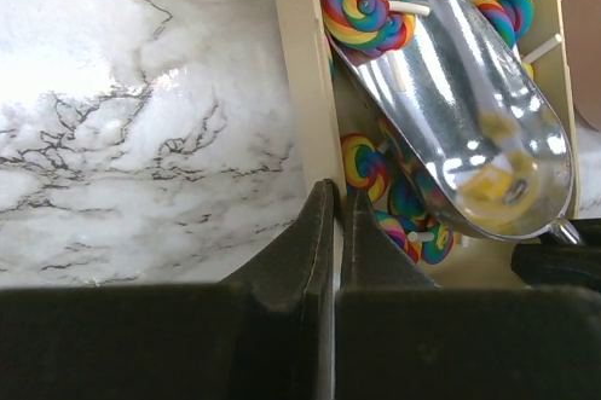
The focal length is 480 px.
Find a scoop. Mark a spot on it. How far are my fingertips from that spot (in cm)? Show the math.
Where the fingertips would meet: pixel (349, 203), depth ~ 14.9 cm
Scoop: pixel (475, 134), depth ~ 15.2 cm
Forward = object depth - fingertip depth = 15.2 - 14.9 = 0.3 cm
Right of the fingertips ~ 4.0 cm
Down from the fingertips ~ -2.2 cm
Total distance = sqrt(forward**2 + right**2 + down**2) = sqrt(0.3**2 + 4.0**2 + (-2.2)**2) = 4.6 cm
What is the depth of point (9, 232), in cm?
15.6
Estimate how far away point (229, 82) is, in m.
0.179
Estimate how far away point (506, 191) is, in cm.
15.6
